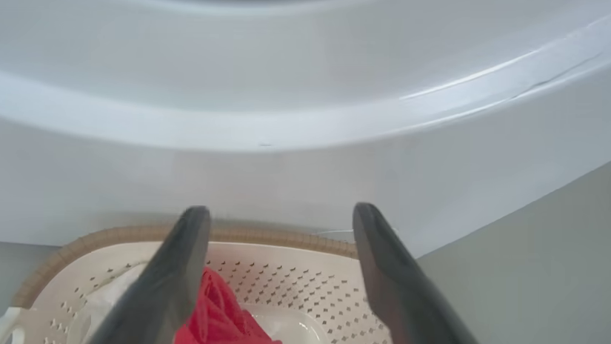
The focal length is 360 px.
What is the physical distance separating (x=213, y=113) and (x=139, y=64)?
4.6cm

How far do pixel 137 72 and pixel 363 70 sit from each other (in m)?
0.118

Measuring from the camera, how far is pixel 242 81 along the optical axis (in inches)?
7.62

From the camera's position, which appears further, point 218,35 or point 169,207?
point 169,207

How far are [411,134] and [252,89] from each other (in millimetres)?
96

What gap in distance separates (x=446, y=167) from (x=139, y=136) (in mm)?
203

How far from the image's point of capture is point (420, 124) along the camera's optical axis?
21.0 centimetres

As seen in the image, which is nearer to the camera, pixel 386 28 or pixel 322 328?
pixel 386 28

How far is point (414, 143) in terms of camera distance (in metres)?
0.226

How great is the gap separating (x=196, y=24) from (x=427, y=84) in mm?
122

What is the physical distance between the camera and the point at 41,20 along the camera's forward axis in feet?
0.498

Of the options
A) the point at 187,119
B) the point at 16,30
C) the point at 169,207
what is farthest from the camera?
the point at 169,207

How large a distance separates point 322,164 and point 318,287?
131mm

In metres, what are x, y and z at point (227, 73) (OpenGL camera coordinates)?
(-0.041, 0.052, -0.188)

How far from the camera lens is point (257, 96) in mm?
199

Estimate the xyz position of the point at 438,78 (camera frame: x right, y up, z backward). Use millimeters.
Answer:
(70, 49, -194)

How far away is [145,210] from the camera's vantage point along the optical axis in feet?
0.873

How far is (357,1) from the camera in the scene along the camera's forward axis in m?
0.163

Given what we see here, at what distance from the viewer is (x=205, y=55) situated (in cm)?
17.9

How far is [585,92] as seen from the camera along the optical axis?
0.201 m

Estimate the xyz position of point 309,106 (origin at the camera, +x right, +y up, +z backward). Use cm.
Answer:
(0.2, 3.6, -20.3)

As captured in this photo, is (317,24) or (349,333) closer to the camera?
(317,24)

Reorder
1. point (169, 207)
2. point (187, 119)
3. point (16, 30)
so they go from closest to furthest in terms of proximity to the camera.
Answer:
point (16, 30) → point (187, 119) → point (169, 207)
